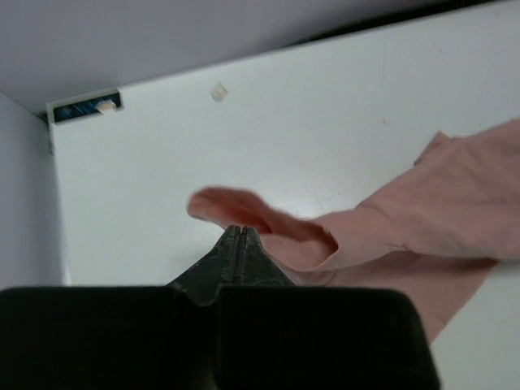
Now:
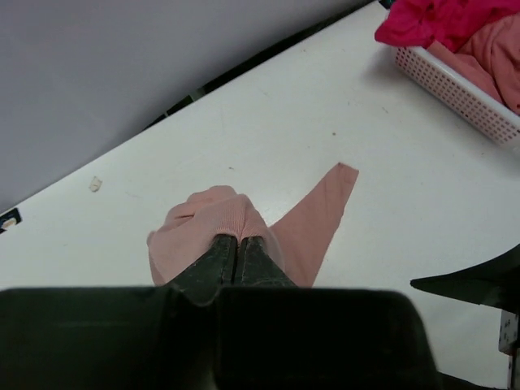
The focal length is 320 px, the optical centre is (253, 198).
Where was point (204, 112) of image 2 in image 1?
[364, 49]
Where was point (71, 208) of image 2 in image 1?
[184, 111]
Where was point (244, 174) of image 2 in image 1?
[399, 133]
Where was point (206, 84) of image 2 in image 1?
[370, 19]
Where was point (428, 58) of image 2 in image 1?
out of view
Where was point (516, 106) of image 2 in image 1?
out of view
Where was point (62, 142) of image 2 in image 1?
[204, 27]
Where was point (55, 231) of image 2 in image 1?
[160, 132]
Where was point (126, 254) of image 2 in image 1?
[241, 183]
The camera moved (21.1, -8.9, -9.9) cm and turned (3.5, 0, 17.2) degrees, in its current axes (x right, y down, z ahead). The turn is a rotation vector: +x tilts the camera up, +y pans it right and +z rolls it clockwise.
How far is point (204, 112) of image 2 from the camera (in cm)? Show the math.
Same point in image 1: (364, 49)
Lens distortion: small
With the camera's turn undone = (364, 49) rotated by (-3.5, 0, -17.2) degrees = (316, 47)
Parallax in x = 316 - 204 = 112 px
Pixels from centre = 316 - 253 = 63 px
Depth = (focal length × move right - pixels from centre × move ahead) / parallax = (320 × 21.1 - 63 × (-9.9)) / 112 = (6752 - (-623.7)) / 112 = 7375.7 / 112 = 65.9 cm
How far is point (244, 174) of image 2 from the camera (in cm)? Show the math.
Same point in image 1: (399, 133)
Lens distortion: small
With the camera's turn undone = (399, 133) rotated by (-3.5, 0, -17.2) degrees = (374, 113)
Parallax in x = 374 - 244 = 130 px
Pixels from centre = 374 - 253 = 121 px
Depth = (focal length × move right - pixels from centre × move ahead) / parallax = (320 × 21.1 - 121 × (-9.9)) / 130 = (6752 - (-1197.9)) / 130 = 7949.9 / 130 = 61.2 cm
